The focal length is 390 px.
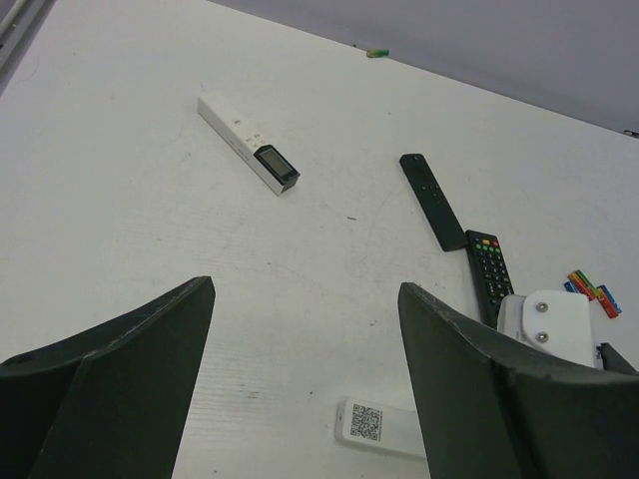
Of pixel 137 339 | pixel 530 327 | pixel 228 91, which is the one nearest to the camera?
pixel 137 339

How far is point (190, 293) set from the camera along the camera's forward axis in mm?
126

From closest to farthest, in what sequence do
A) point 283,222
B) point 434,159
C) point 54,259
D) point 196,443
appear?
point 196,443 → point 54,259 → point 283,222 → point 434,159

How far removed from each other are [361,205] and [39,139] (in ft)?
1.16

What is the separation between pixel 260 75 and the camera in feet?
1.78

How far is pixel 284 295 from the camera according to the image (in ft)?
1.30

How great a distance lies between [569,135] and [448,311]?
0.81m

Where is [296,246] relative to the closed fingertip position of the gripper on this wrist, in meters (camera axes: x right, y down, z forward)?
(-0.018, -0.014, 0.279)

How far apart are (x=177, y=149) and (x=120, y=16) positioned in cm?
22.8

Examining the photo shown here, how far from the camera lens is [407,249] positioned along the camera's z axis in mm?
477

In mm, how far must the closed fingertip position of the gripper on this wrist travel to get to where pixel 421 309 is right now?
48

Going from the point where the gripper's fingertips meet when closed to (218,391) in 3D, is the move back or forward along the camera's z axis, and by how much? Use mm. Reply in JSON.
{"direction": "forward", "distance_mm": 184}

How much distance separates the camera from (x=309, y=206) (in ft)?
1.51

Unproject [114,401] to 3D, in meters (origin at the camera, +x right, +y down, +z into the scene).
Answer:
(-0.042, 0.032, 0.080)

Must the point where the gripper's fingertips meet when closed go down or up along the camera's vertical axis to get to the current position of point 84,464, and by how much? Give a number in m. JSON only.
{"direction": "down", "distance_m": 0.024}

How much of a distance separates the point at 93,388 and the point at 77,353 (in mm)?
10

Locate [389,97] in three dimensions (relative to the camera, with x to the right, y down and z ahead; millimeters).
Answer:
(114, -231, 616)

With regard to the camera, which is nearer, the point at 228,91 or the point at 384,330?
the point at 384,330

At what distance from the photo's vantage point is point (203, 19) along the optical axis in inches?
22.05

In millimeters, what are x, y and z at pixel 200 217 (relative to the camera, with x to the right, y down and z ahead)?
(-122, -28, 407)

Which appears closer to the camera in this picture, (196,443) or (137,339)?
(137,339)

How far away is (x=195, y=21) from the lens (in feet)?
1.81

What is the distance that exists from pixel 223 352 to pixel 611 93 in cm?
89.0

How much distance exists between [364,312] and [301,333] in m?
0.08

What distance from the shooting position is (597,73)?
736 millimetres

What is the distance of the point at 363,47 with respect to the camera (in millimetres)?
683

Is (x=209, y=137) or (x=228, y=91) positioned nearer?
(x=209, y=137)
